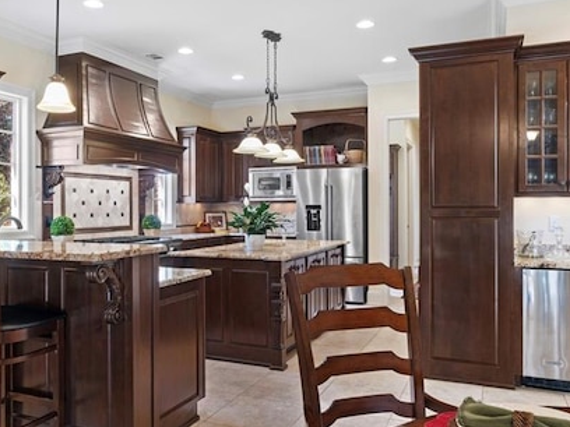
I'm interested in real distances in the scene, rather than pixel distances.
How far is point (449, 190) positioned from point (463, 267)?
1.83 ft

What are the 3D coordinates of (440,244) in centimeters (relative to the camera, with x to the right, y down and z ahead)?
(112, 23, 389)

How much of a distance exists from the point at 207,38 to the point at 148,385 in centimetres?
386

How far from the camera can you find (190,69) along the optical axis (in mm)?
6451

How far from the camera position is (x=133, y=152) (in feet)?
18.5

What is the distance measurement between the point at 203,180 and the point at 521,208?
15.0ft

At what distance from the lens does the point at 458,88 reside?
3831 mm

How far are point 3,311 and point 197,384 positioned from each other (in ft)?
3.88

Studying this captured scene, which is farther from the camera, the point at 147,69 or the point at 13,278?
the point at 147,69

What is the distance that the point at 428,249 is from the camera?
12.9ft

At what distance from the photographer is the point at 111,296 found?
2.38 metres

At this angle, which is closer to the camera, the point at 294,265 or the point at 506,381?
the point at 506,381

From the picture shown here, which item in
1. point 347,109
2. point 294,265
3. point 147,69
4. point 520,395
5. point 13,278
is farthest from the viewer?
point 347,109

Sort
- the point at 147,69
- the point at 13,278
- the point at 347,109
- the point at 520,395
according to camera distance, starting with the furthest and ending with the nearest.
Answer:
the point at 347,109
the point at 147,69
the point at 520,395
the point at 13,278

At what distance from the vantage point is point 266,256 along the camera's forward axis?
4158mm

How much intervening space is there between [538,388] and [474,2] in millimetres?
3119

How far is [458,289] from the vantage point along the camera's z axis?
3857 millimetres

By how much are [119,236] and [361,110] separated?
11.9 feet

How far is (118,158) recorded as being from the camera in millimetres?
5380

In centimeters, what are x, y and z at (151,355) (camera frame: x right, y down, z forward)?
(-67, 71, 258)

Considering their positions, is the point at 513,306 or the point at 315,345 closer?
the point at 513,306

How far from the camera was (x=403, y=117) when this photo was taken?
6.87 meters

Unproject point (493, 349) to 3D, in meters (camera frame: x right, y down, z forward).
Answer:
(1.45, 0.95, 3.78)
